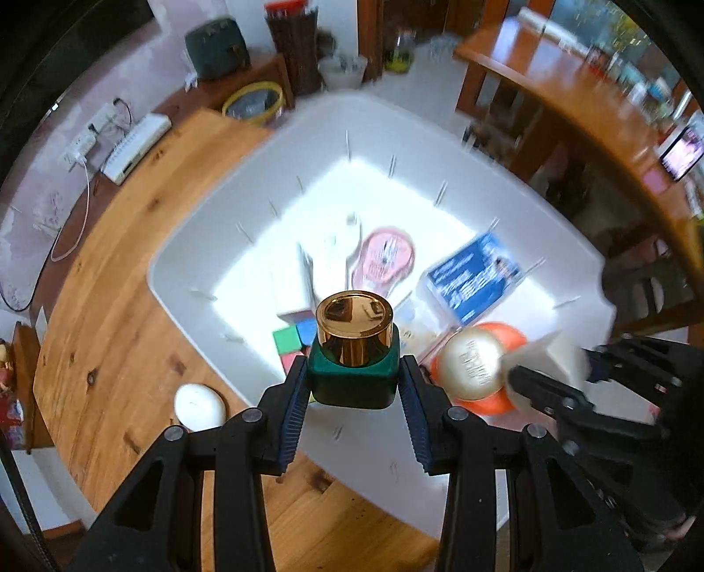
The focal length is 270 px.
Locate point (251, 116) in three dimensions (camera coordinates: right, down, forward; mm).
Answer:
(-399, -699, 842)

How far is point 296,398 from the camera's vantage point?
8.9 centimetres

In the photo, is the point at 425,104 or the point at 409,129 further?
the point at 425,104

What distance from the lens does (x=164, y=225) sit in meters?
0.269

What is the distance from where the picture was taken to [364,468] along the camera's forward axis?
156 mm

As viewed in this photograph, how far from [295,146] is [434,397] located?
0.739 feet

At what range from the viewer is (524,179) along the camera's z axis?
0.504m

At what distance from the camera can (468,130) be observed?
0.844 m

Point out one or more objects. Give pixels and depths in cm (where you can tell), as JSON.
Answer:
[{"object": "white packet", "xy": [326, 269], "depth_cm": 22.6}, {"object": "white bin", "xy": [185, 247], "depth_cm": 18.2}, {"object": "wooden bench", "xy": [110, 282]}, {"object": "gold cap", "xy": [354, 328], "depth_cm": 10.2}]

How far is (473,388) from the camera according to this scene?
0.163 metres

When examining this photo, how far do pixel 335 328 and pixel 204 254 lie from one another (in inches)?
6.52

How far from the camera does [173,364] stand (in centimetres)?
22.5

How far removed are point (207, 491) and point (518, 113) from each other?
140.6cm

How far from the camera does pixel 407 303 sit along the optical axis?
208 mm

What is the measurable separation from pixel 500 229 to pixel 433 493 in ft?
0.810

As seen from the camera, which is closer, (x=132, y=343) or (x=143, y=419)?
(x=143, y=419)

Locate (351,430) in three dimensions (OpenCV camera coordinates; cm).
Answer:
(-0.1, 11.3, 20.6)
